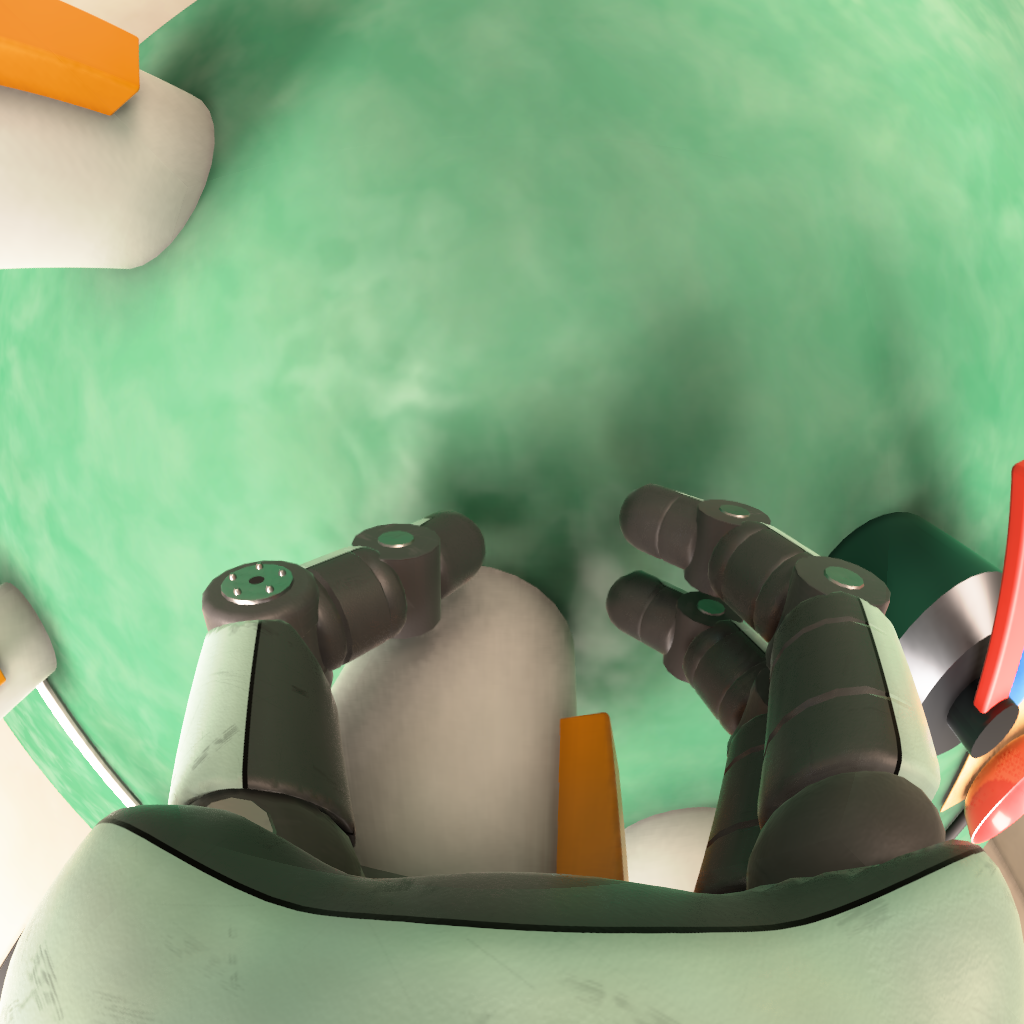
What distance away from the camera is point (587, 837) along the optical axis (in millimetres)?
93

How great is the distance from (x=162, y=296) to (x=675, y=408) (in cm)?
22.0

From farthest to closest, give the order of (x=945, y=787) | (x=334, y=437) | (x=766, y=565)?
(x=945, y=787) → (x=334, y=437) → (x=766, y=565)

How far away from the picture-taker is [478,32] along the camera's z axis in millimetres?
114

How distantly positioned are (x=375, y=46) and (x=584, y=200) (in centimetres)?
10.9

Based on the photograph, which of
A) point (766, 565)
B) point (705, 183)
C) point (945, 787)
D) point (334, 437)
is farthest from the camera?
point (945, 787)

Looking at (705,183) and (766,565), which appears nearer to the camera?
(766,565)

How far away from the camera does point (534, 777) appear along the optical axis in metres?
0.10

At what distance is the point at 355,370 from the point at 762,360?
148 mm

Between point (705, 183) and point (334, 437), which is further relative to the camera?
point (334, 437)

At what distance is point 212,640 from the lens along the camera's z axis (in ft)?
0.25

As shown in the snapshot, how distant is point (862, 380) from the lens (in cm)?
14.7

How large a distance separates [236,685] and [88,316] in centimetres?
23.4

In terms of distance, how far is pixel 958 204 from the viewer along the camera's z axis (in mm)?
111

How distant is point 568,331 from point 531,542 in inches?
3.11

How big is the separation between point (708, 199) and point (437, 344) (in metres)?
0.11

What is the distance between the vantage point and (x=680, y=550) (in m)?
0.12

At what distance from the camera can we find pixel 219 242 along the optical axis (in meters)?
0.15

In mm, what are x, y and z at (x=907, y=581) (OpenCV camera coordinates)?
(140, 25, 128)

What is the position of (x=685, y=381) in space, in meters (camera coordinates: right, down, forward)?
(0.061, -0.046, 0.156)

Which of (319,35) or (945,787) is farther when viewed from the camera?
(945,787)

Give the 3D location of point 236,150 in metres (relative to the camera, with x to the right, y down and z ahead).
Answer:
(-0.113, -0.148, 0.134)

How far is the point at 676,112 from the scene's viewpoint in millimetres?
121
